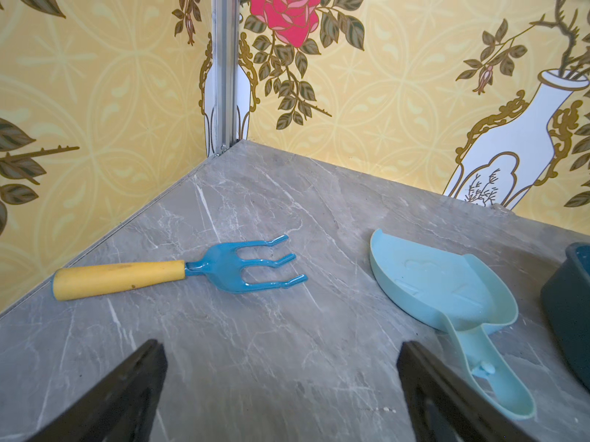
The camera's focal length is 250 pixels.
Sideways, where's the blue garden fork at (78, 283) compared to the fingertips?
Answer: Left: 16.7 cm
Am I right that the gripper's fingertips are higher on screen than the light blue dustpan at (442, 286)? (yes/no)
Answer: No
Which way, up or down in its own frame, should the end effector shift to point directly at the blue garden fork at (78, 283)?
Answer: Down
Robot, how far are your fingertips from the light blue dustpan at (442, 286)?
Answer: 26.9 cm
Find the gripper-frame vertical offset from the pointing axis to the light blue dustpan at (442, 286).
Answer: Down: 11.0 cm
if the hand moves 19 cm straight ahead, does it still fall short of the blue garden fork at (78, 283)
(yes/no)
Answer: No
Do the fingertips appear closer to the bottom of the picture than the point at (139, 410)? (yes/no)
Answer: No
